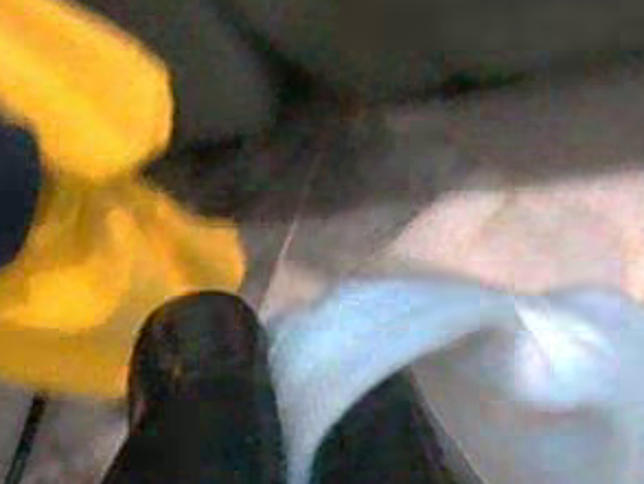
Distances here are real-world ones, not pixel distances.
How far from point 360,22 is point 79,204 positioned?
0.38 meters

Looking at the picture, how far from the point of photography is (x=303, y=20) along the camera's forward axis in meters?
1.01

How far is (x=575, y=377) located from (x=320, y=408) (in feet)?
0.13

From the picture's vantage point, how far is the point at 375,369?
0.07m

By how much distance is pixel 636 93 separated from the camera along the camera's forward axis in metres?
0.99

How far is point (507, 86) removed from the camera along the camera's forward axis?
3.529ft

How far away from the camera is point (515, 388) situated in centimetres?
9.7

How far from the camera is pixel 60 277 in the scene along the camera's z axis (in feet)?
2.65

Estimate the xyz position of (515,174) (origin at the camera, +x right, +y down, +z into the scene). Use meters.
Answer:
(0.208, -0.073, 1.011)

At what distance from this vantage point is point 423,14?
93.3 cm

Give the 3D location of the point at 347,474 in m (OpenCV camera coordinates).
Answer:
(0.002, 0.017, 0.066)

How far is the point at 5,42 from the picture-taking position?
0.65 metres

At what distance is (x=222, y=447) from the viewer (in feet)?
0.21

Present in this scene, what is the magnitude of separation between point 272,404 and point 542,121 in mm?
998

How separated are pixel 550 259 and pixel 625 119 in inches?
6.80

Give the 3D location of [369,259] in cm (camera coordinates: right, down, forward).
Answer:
(5.2, 2.2, 105.6)

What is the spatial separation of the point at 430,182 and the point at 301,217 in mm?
178
